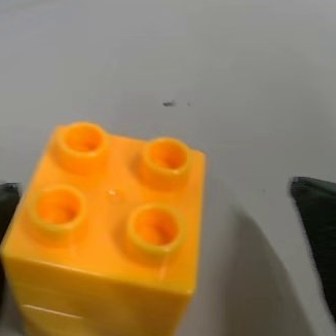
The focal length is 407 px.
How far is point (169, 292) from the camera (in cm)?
6.9
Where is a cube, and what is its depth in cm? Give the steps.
Pixel: (106, 245)
Edge pixels: (13, 218), (198, 260)
Apparent size = √((198 - 13)² + (260 - 218)²) = 190 px
Physical size ≈ 3.4 cm
Distance from the camera = focal length × physical size / apparent size = 407 × 3.4 / 190 = 7.3 cm
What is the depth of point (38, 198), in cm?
7.2
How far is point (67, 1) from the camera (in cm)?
19.2
